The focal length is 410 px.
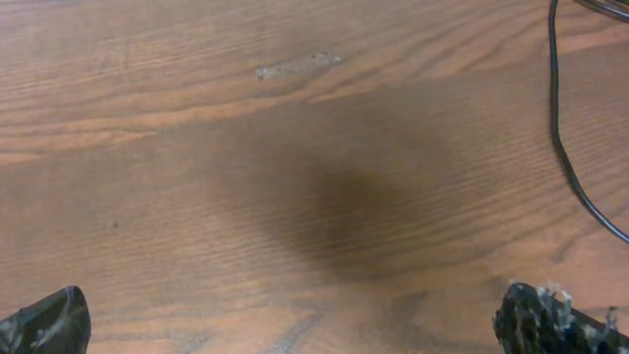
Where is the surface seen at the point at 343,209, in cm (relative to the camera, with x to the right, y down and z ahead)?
(2.3, 2.6, 33.1)

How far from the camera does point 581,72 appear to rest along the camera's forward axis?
382mm

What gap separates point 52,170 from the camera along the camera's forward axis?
0.349 metres

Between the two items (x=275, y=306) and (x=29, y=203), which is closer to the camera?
(x=275, y=306)

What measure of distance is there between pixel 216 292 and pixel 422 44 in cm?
29.4

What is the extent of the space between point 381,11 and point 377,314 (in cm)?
29.3

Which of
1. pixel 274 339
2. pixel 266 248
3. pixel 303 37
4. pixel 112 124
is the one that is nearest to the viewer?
pixel 274 339

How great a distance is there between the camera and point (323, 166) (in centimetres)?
34.7

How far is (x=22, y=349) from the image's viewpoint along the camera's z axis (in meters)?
0.071

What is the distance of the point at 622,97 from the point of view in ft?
1.214

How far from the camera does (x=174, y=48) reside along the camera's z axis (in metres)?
0.405

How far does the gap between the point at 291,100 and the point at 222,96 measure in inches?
2.58

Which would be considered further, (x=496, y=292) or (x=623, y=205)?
(x=623, y=205)

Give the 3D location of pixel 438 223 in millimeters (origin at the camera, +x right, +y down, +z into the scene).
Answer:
(95, 36, 325)

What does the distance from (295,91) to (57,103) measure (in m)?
0.232

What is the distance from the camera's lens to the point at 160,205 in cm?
33.4

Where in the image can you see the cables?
[555, 119]

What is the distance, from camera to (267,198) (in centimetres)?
33.6
